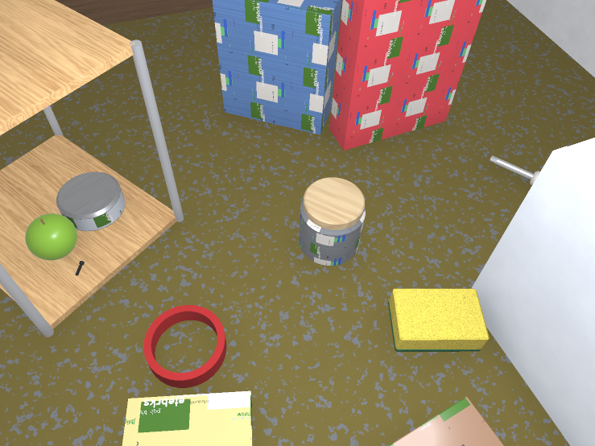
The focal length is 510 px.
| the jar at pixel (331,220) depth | 61 cm |
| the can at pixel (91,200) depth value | 68 cm |
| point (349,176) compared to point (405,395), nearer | Point (405,395) |
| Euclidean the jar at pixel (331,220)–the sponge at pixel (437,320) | 17 cm |
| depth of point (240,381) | 59 cm |
